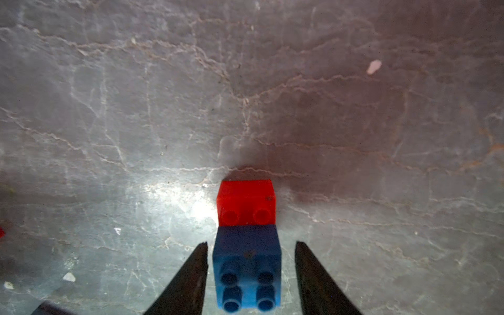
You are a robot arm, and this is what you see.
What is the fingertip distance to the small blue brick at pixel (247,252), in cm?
1.7 cm
